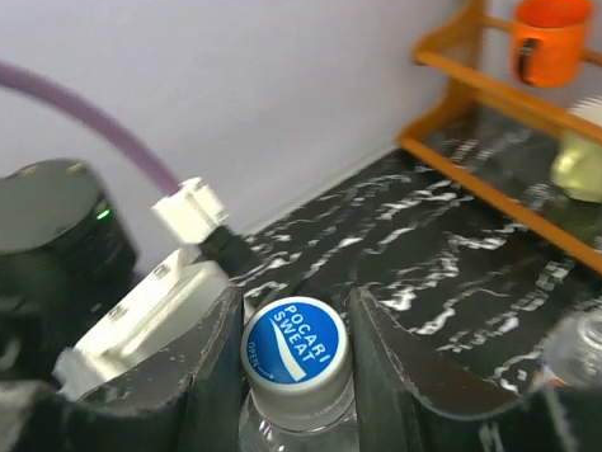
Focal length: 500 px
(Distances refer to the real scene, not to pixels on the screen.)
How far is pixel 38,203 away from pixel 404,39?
Close to 0.708 m.

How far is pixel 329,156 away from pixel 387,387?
Close to 0.783 m.

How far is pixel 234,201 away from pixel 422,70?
Close to 0.392 m.

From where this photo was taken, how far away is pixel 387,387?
About 0.082 m from the camera.

